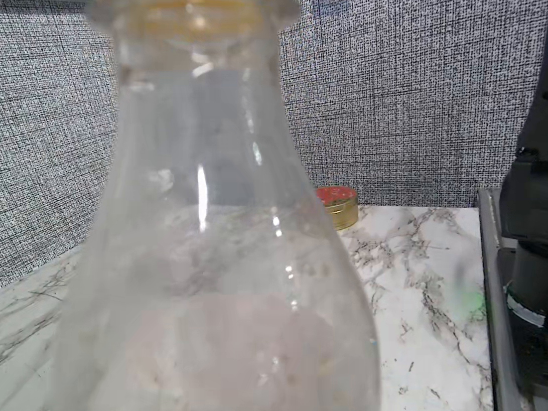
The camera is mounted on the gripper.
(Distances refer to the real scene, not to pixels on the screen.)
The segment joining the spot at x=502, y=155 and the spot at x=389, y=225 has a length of 8.3 inches.
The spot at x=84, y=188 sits 27.0 inches from the camera.
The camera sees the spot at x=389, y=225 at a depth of 21.2 inches.
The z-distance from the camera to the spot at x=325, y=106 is 25.7 inches.
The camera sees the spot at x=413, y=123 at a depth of 23.9 inches.
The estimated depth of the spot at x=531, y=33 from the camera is 20.1 inches.
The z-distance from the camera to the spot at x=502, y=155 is 22.7 inches.
